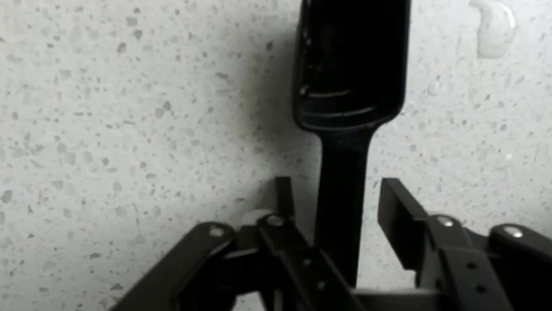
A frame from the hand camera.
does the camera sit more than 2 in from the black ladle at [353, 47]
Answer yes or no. yes
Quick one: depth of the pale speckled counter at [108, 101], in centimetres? 14.0 cm
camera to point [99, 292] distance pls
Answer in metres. 0.158 m
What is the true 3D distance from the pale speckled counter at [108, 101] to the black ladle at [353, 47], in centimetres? 9.2 cm
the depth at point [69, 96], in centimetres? 13.5 cm
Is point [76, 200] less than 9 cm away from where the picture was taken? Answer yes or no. no
